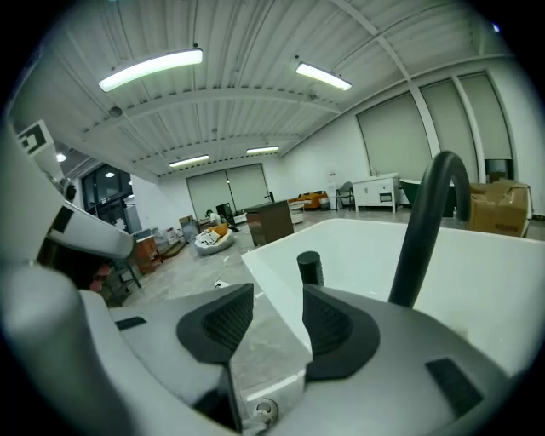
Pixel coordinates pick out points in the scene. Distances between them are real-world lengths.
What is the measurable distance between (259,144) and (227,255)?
405.5 cm

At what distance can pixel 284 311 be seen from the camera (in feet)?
0.960

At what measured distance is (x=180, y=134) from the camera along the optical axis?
7.719 feet

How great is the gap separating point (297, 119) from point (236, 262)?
4.150 m

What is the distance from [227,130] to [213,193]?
276.2cm

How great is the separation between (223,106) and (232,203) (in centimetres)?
385.8

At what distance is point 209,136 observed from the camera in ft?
9.665

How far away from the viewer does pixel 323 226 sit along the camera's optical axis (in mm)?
877

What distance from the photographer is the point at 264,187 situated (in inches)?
234.43

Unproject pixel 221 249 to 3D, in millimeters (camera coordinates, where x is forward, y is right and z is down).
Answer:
(2759, -1207, 649)

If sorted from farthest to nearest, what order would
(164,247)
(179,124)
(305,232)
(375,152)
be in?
(164,247)
(375,152)
(179,124)
(305,232)

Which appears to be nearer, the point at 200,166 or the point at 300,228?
the point at 300,228

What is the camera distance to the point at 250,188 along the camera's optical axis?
5.668 metres

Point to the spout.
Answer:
[427,222]

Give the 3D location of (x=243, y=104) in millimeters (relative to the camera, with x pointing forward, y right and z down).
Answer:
(2125, -676, -2463)

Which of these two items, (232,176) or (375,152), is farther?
(232,176)

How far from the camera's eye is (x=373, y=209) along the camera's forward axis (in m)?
2.808

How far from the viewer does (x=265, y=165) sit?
5.763m
